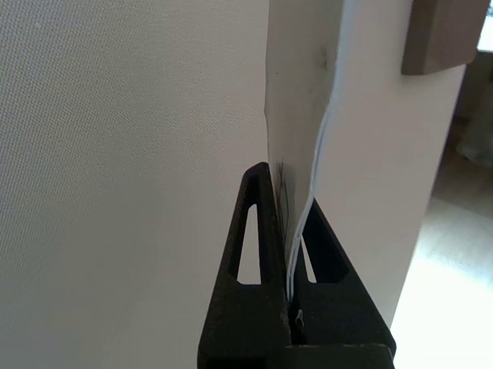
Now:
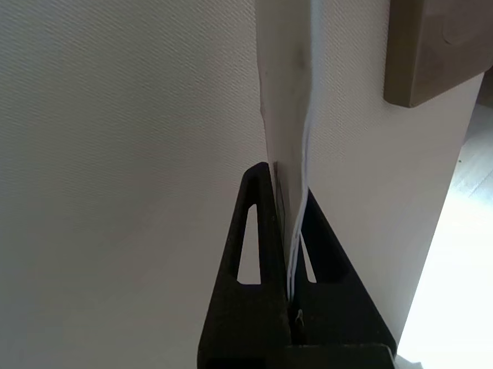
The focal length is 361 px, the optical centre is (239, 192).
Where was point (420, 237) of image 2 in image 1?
[406, 243]
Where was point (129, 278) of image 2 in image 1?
[193, 176]
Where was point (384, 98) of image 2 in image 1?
[402, 70]
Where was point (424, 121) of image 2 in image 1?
[422, 108]
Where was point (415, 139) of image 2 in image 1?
[415, 123]
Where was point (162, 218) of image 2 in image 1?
[238, 115]
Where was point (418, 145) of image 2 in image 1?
[416, 131]
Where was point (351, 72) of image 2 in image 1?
[385, 35]
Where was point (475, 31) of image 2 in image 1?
[467, 24]
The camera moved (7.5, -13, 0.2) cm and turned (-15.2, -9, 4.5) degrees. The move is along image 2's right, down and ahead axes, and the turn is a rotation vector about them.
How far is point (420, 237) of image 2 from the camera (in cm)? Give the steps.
Same point in image 1: (406, 243)
Lens distortion: small
Corrected for the turn = (406, 243) rotated by (15.2, 9, -4.5) degrees = (482, 130)
Disparity in y = 130 − 237 = -107 px
Pixels from centre = 130 − 192 = -62 px
Depth = (focal length × move down − pixels from centre × move ahead) ÷ disparity = (361 × (-13) − (-62) × 0.2) ÷ (-107) = (-4693 − (-12.4)) ÷ (-107) = -4680.6 ÷ (-107) = 43.7 cm
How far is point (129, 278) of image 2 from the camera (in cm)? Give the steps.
Same point in image 1: (193, 176)
Lens distortion: small
Corrected for the turn = (193, 176) rotated by (15.2, 9, -4.5) degrees = (244, 79)
Disparity in y = 79 − 278 = -199 px
Pixels from centre = 79 − 192 = -113 px
Depth = (focal length × move down − pixels from centre × move ahead) ÷ disparity = (361 × (-13) − (-113) × 0.2) ÷ (-199) = (-4693 − (-22.6)) ÷ (-199) = -4670.4 ÷ (-199) = 23.5 cm
